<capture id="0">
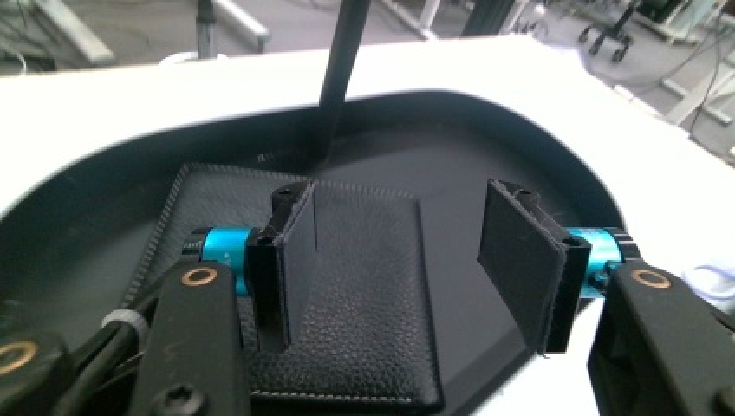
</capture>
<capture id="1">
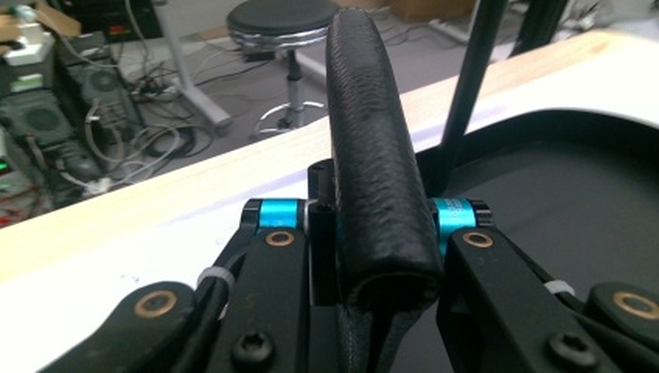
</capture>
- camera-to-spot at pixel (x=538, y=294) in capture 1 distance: 5.9 cm
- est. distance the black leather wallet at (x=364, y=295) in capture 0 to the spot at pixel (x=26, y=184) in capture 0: 15.2 cm
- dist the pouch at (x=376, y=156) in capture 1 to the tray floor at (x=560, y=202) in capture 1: 19.3 cm
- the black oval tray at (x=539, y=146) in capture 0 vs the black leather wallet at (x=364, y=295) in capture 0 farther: the black oval tray
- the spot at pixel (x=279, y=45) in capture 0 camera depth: 153.3 cm
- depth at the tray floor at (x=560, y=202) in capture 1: 21.8 cm
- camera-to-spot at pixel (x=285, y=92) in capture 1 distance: 161.0 cm
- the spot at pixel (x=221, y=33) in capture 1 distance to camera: 209.8 cm
